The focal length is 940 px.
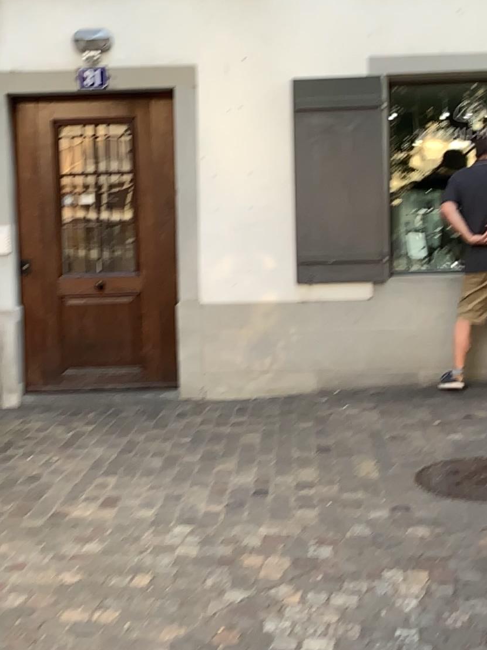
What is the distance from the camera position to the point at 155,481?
15.7 ft

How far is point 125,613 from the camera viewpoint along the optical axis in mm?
3325

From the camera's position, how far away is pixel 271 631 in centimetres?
317

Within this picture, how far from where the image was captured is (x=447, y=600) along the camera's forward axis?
3.34 m

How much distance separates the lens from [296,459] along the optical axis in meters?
5.02

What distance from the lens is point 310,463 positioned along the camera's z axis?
494cm

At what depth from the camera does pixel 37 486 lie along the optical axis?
4.82m

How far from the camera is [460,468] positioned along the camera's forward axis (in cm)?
469
